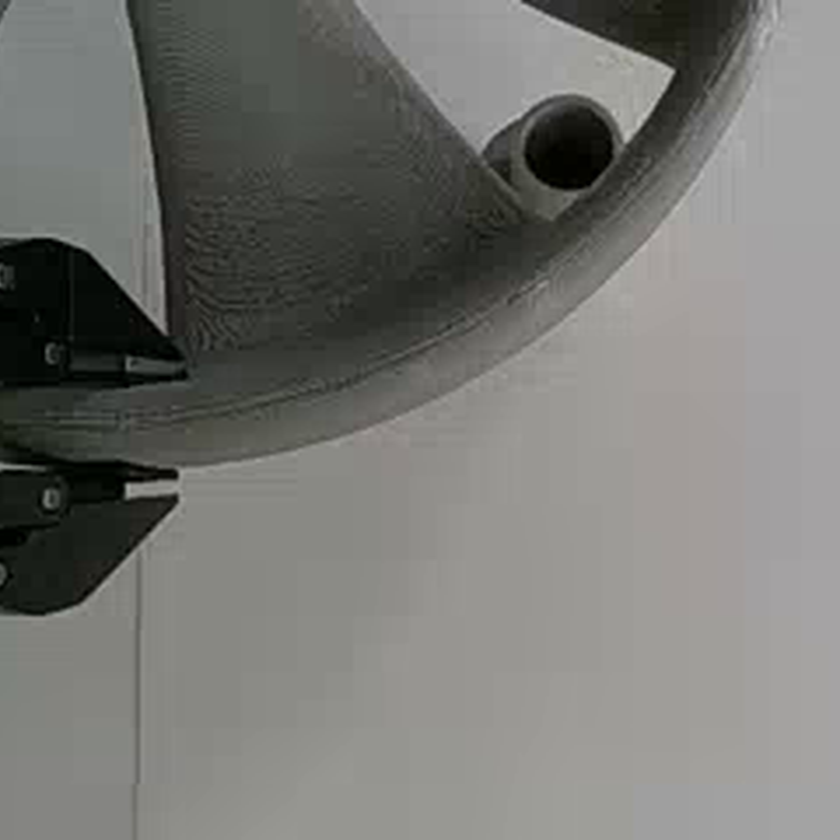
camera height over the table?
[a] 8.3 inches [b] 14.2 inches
[b]
